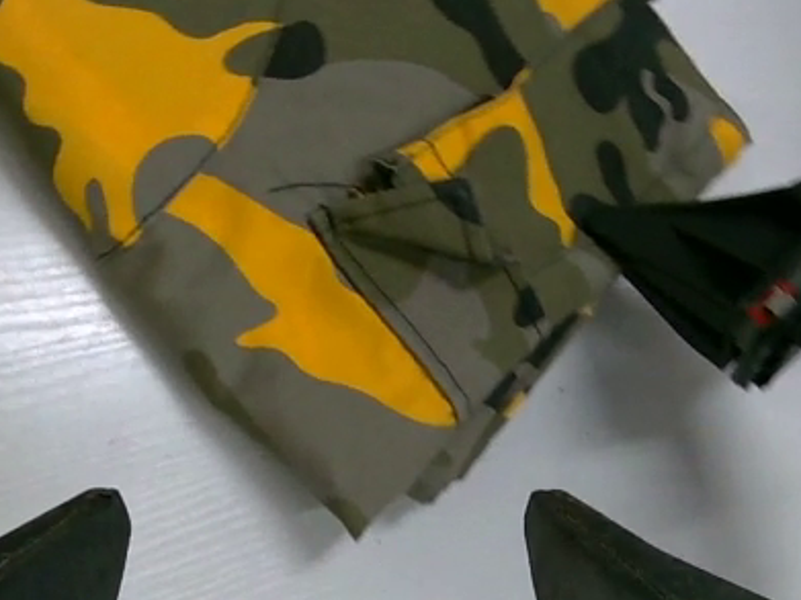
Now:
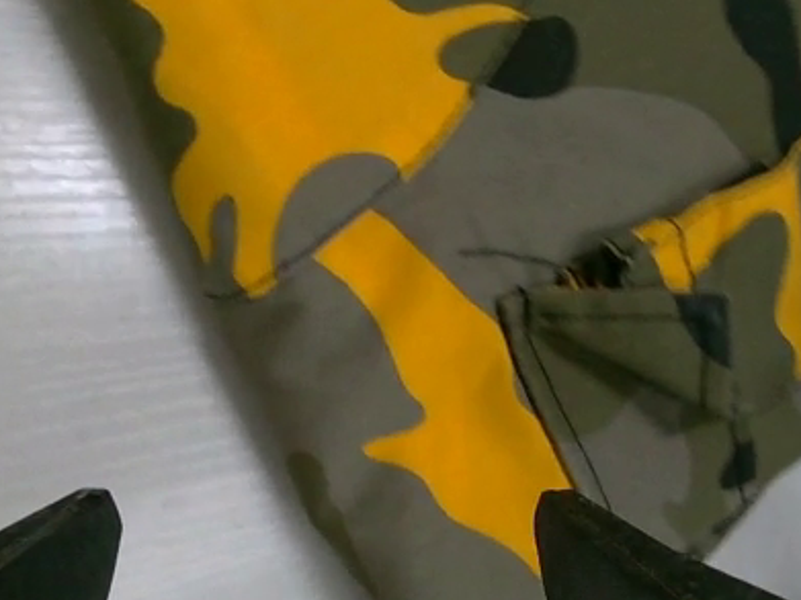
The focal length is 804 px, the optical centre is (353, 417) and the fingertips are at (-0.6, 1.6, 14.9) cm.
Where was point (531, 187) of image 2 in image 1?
[313, 136]
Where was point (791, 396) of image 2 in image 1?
[564, 259]
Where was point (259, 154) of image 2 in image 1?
[108, 147]
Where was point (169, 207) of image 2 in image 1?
[54, 195]
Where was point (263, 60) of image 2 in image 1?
[103, 88]
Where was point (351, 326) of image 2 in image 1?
[204, 254]
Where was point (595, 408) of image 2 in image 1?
[401, 280]
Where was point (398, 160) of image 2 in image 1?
[212, 136]
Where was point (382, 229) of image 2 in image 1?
[211, 184]
